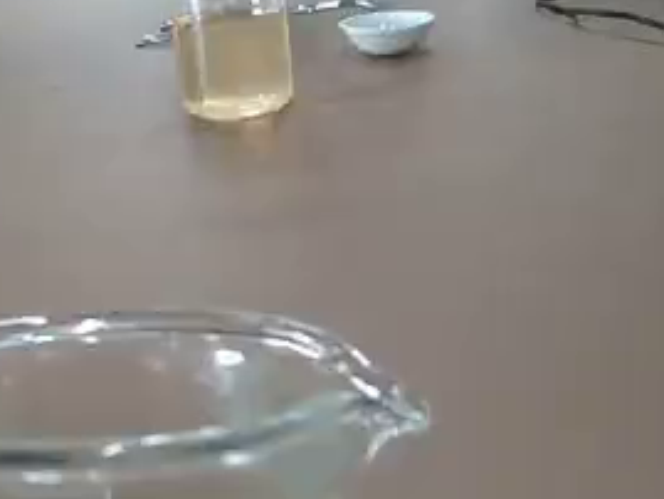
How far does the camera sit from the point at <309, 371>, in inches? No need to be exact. Depth: 6 inches.
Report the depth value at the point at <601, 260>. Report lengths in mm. Its depth is about 336 millimeters.
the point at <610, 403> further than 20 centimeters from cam Yep.
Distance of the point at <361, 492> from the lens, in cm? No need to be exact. It's roughly 22 centimeters from the lens.
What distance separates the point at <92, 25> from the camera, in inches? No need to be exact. 41 inches, roughly.
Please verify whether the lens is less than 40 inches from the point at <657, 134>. Yep.
